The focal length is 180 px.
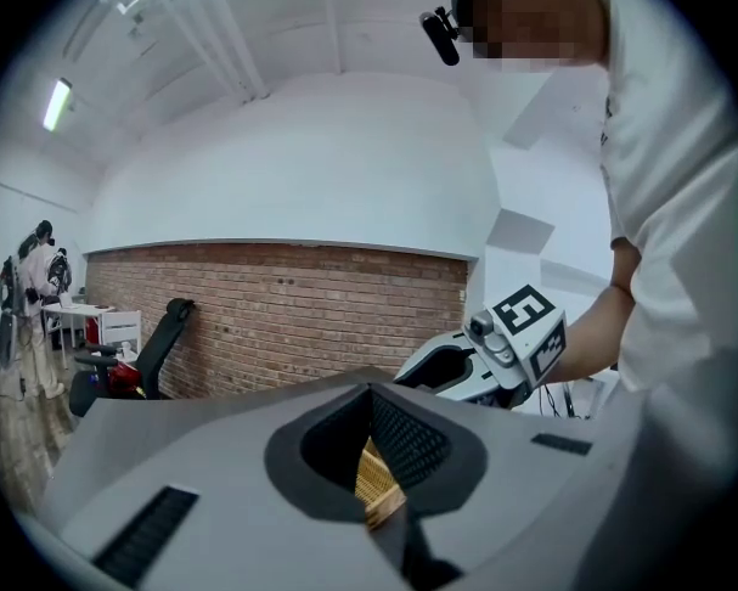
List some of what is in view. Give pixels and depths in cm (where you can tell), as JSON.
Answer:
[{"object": "office chair", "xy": [159, 335]}, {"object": "brick wall", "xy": [281, 309], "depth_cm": 105.5}]

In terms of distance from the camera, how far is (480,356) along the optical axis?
0.18 m

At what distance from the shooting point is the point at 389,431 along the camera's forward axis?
8.4 centimetres

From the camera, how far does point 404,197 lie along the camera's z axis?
36.37 inches

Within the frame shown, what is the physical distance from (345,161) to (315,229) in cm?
46.9

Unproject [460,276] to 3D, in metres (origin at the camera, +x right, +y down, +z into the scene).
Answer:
(0.560, -0.115, 1.052)

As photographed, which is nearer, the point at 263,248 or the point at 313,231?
the point at 313,231

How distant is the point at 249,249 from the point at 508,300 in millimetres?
1336

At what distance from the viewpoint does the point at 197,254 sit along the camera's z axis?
107.1 centimetres

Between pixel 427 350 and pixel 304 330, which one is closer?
pixel 427 350

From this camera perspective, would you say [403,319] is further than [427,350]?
Yes

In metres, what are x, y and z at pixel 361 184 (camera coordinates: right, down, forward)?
(-0.040, -0.626, 0.928)

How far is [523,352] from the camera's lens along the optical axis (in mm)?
131

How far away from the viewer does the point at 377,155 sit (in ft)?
3.06

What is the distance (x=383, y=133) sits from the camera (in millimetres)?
938

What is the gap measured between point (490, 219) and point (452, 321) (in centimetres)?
61.4

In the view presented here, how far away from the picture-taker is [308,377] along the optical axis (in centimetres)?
104.5

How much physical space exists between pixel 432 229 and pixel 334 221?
1.715 ft
